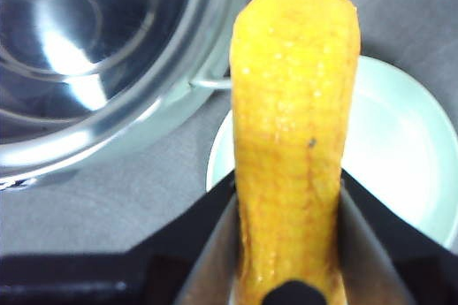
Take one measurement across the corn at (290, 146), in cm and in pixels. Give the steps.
True span ≈ 2.9 cm
Edges: (234, 146), (343, 146)
Apparent span = 343 − 234 = 109 px
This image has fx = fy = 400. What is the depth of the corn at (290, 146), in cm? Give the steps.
Distance from the camera = focal length × true span / apparent span = 400 × 2.9 / 109 = 10.6 cm
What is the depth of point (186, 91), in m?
0.20
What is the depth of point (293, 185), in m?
0.10
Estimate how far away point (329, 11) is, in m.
0.10
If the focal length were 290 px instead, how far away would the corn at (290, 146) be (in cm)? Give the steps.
Distance from the camera = focal length × true span / apparent span = 290 × 2.9 / 109 = 7.7 cm
